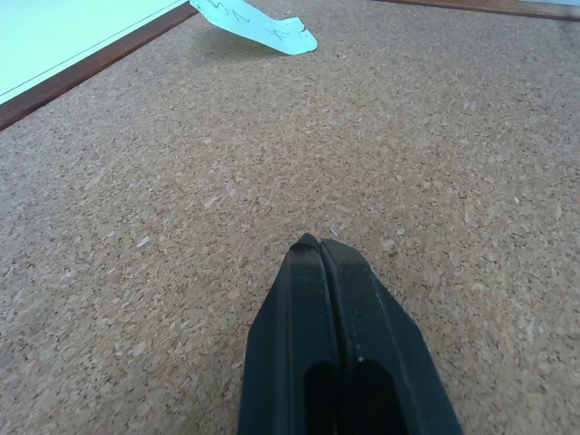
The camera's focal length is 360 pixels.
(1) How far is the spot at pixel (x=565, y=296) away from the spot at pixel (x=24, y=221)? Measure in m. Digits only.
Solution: 0.173
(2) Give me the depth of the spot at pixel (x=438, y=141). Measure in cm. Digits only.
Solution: 14.0
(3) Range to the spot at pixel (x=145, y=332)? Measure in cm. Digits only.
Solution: 9.6
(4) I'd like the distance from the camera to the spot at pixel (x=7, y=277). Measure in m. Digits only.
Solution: 0.110
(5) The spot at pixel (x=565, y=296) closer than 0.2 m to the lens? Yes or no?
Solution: Yes.
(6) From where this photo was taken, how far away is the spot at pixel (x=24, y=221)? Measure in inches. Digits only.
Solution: 4.9
